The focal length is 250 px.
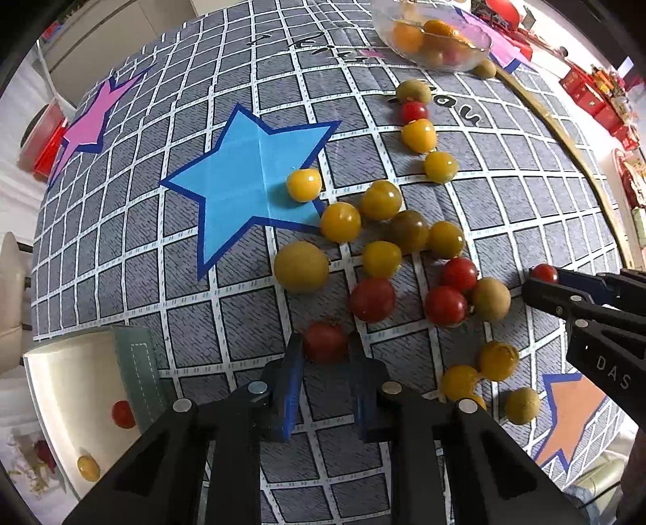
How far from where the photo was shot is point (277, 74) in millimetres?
160

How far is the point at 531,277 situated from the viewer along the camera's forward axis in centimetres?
12.2

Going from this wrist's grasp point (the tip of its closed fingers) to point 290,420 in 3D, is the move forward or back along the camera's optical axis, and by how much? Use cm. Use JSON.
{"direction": "back", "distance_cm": 6.1}

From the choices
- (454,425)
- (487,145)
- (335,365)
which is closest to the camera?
(454,425)

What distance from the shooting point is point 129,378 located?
0.10 m

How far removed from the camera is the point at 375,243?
0.12m

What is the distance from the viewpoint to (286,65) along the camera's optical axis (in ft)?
0.53

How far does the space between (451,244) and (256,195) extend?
0.12m

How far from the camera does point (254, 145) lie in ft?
0.49

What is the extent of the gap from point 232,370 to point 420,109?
20.4 centimetres

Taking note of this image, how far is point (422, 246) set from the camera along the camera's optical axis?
12.4 cm

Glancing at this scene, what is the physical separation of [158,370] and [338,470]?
129mm

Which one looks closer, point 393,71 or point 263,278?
point 263,278

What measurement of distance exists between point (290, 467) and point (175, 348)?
0.10 m

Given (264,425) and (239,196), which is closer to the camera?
(264,425)

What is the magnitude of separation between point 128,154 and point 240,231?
0.16 meters

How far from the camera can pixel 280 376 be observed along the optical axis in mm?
85

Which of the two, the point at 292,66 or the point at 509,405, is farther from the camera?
the point at 292,66

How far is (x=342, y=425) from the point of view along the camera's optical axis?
0.12 meters

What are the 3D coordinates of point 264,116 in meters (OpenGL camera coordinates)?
(-0.045, 0.116, -0.153)

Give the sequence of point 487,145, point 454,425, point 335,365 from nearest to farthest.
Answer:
point 454,425 → point 335,365 → point 487,145

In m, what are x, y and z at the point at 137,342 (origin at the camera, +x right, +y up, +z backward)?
(-0.113, -0.041, -0.115)

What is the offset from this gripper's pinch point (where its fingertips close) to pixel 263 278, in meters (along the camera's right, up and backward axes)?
(-0.034, 0.033, -0.004)

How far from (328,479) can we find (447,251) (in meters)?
0.15

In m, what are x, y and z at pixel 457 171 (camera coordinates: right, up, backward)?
(0.091, 0.071, -0.142)

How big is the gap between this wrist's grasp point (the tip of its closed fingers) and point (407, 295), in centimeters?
5.1

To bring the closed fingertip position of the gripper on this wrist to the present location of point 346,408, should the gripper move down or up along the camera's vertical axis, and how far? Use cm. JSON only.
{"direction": "down", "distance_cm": 3.8}
